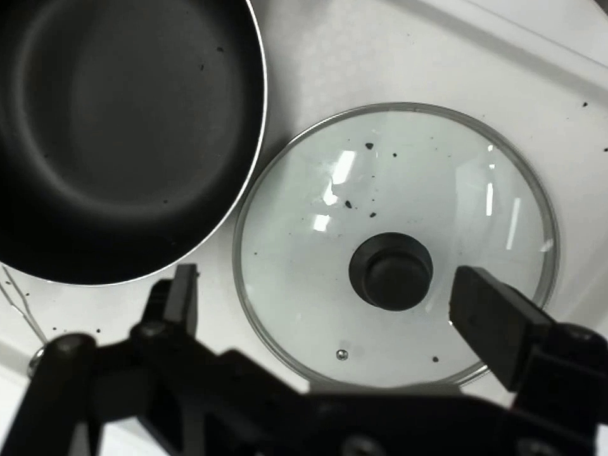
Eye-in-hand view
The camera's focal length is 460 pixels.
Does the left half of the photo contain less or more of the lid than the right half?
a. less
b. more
a.

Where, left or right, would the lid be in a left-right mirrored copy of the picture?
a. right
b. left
b.

